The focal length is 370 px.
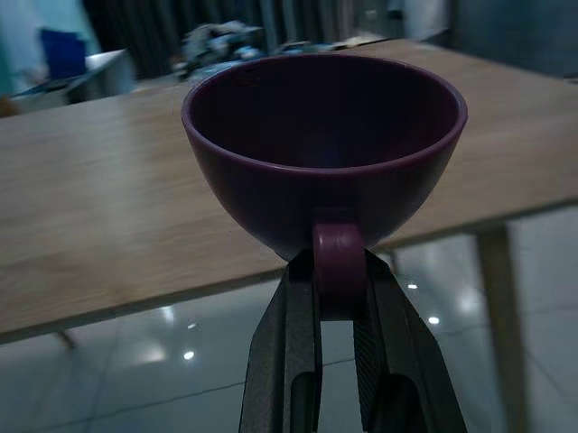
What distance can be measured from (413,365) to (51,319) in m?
0.266

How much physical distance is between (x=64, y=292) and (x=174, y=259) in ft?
0.267

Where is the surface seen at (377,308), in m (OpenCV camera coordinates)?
(0.019, 0.020, 0.078)

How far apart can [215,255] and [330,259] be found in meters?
0.219

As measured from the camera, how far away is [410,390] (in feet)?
0.216

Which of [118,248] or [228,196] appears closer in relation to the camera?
[228,196]

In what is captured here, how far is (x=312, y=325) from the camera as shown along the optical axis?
0.240 ft

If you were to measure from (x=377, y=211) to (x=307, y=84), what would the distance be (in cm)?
8.4

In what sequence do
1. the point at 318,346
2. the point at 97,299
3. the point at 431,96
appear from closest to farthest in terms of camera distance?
1. the point at 318,346
2. the point at 431,96
3. the point at 97,299

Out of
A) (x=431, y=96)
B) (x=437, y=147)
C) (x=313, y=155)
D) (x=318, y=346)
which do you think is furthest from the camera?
(x=313, y=155)

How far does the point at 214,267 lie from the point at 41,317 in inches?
4.77

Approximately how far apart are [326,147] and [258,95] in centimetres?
3.9

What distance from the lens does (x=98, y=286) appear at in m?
0.277

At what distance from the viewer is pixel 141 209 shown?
365 millimetres

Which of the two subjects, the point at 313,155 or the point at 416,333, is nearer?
the point at 416,333

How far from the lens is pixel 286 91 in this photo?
158 millimetres

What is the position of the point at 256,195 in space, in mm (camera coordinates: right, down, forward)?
(-8, -4, 95)

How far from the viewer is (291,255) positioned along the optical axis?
4.67 inches

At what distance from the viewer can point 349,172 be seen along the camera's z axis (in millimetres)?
85

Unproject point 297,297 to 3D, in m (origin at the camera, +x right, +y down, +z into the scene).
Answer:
(0.002, 0.018, 0.080)

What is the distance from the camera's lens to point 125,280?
0.920 ft

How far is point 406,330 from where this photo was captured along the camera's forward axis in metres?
0.074

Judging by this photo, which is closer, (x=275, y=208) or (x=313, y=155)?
(x=275, y=208)
